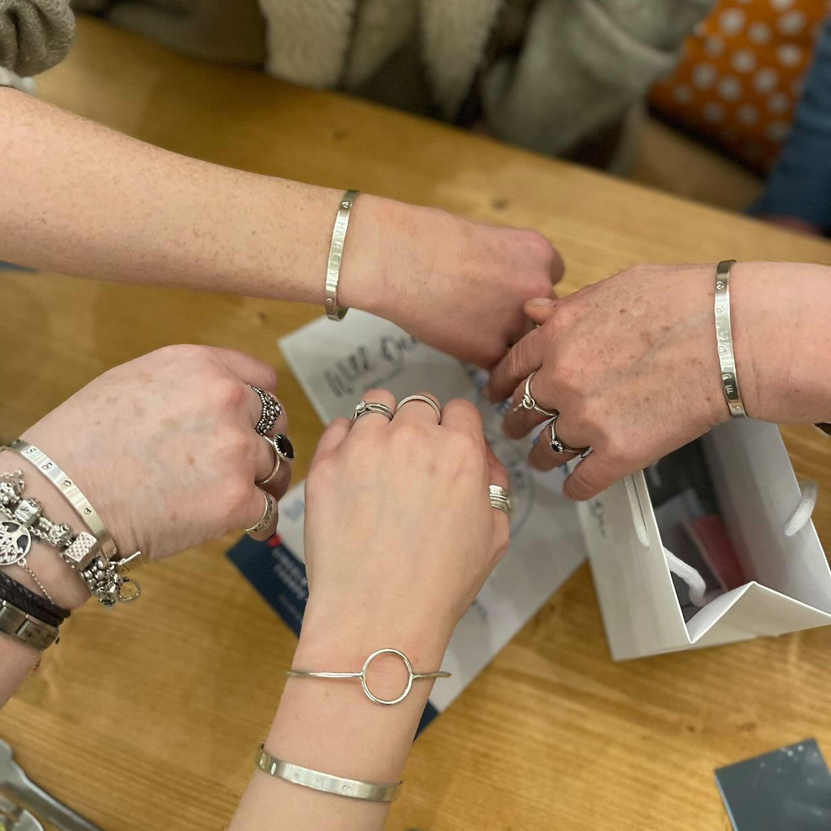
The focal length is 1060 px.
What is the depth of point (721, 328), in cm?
40.8
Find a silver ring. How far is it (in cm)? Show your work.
Position in the image: (267, 411)
Endpoints: (263, 389), (268, 432)
Size in pixels = √((268 − 263)² + (432 − 389)²) = 43 px
Real size ≈ 1.8 cm
Depth = focal length × real size / size in pixels = 1060 × 1.8 / 43 = 44.4 cm
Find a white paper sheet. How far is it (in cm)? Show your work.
Position in the image: (533, 492)
Endpoints: (323, 319), (536, 609)
Size in pixels = √((536 − 323)² + (609 − 319)²) = 360 px
Real size ≈ 16.9 cm
Depth = focal length × real size / size in pixels = 1060 × 16.9 / 360 = 49.8 cm
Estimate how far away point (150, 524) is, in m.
0.412
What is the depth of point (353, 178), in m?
0.553
